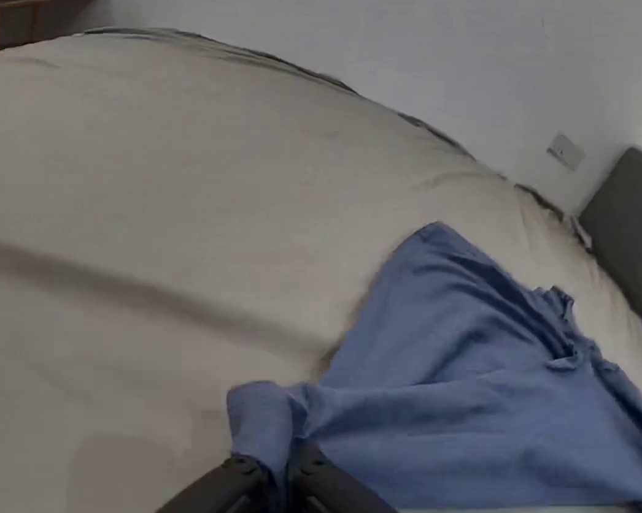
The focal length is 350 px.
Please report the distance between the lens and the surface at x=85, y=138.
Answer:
~32.0 centimeters.
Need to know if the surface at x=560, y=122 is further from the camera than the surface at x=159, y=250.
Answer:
Yes.
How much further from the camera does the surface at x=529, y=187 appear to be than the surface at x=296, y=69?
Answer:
~18.9 centimeters.
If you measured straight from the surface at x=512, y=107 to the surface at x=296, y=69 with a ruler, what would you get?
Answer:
~82.8 centimeters.
